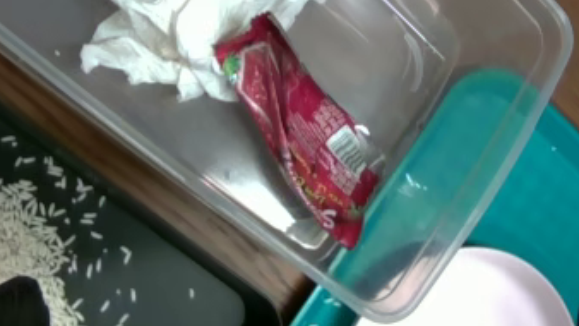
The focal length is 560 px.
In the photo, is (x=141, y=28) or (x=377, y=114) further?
(x=377, y=114)

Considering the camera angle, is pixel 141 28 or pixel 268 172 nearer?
pixel 141 28

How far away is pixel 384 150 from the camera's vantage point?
356mm

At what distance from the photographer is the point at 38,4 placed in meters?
0.293

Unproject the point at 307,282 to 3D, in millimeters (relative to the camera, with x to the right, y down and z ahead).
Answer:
(11, 72, 347)

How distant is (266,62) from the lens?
279 mm

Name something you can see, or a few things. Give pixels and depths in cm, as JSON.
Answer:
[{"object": "wrapper", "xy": [298, 127], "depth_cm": 30.4}, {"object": "tub", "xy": [518, 24], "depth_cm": 29.5}]

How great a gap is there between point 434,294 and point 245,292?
0.120 m

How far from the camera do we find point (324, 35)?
34.3 cm

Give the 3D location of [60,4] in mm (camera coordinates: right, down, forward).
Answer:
(-122, -85, 296)

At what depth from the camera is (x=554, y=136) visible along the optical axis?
397 mm

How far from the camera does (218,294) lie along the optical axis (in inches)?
12.93

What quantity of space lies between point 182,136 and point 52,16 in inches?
3.68

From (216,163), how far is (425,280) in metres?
0.136

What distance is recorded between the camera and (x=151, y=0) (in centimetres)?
26.7

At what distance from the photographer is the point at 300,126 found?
1.002 feet

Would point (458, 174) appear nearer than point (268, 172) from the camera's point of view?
No

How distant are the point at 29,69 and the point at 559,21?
0.277m
